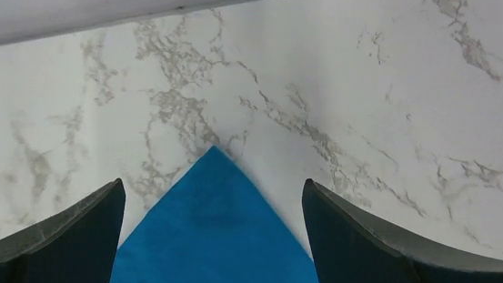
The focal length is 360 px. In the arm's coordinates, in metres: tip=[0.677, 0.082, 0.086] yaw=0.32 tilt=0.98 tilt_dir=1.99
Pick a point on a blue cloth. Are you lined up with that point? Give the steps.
Blue cloth: at (215, 281)
Going straight down, the gripper lands at: (227, 188)
Offset right in the image ≈ -0.008 m
Offset up in the image ≈ -0.052 m
Image right, in the arm's axes = (cos(yaw), sin(yaw)) = (cos(0.32), sin(0.32)) = (0.949, 0.315)
Image up, in the arm's axes = (-sin(yaw), cos(yaw)) = (-0.315, 0.949)
Move = offset right × image right + offset up × image up = -0.008 × (0.949, 0.315) + (-0.052) × (-0.315, 0.949) = (0.009, -0.052) m
Goal = tip + move = (0.677, 0.082) + (0.009, -0.052) = (0.686, 0.030) m
Distance to move = √(0.009² + (-0.052)²) = 0.053 m
Lined up (within 0.02 m)? 0.053 ≥ 0.02, so no
